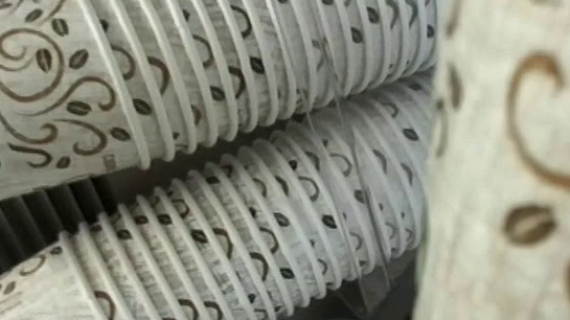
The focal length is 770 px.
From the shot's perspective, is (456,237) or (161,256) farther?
(161,256)

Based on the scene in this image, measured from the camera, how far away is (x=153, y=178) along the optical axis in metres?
0.396

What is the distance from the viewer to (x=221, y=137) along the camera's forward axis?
1.160 feet

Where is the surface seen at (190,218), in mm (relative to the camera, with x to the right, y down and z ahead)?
(-42, 27, 360)

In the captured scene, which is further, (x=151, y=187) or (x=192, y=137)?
(x=151, y=187)

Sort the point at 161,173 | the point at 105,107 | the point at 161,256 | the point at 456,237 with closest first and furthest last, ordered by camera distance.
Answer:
the point at 456,237 → the point at 105,107 → the point at 161,256 → the point at 161,173

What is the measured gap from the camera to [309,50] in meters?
0.333

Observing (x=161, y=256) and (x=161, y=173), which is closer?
(x=161, y=256)

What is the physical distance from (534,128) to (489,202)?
0.042 ft

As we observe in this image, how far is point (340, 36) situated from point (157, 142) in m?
0.089

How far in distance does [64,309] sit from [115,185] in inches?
2.80

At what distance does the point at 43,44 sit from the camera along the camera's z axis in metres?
0.308

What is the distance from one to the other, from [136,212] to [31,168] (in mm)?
63

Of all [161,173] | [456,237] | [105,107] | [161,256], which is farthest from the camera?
[161,173]

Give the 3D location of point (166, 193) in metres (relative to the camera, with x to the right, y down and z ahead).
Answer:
(-0.054, 0.017, 0.376)

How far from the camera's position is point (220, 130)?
1.129ft

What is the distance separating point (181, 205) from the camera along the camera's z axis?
1.202 feet

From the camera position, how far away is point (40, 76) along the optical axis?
1.001 feet

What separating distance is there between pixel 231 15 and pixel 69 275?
0.134 m

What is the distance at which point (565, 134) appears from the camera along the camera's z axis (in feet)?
0.261

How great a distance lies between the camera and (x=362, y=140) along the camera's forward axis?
0.375m

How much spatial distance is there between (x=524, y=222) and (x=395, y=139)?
292 millimetres

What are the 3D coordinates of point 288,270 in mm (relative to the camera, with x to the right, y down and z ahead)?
(2, 52, 364)
